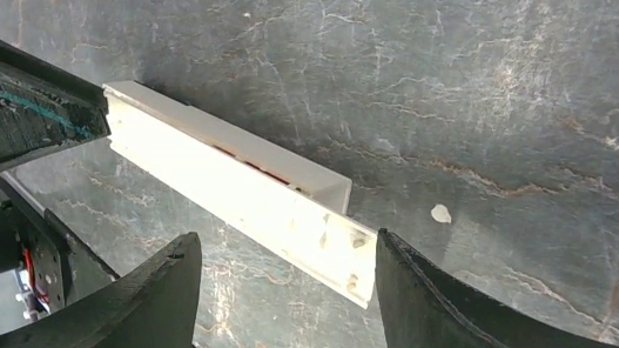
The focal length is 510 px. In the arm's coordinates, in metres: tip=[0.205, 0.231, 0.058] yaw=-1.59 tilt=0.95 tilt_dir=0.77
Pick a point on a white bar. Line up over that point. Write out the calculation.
White bar: pixel (295, 225)
Where the gripper would land: (334, 224)
Error right in the picture ≈ -0.015 m
Error up in the picture ≈ -0.003 m
Picture right, in the arm's axes = (cos(yaw), sin(yaw)) = (cos(-1.59), sin(-1.59)) = (-0.019, -1.000)
Picture up, in the arm's axes = (-sin(yaw), cos(yaw)) = (1.000, -0.019)
Move = error right × picture right + error up × picture up = -0.015 × (-0.019, -1.000) + (-0.003) × (1.000, -0.019) = (-0.003, 0.015) m
Goal = tip + move = (0.205, 0.231) + (-0.003, 0.015) = (0.202, 0.246) m
Length of the move = √((-0.003)² + 0.015²) = 0.015 m
Lined up before moving (within 0.02 m)? 0.015 < 0.02, so yes
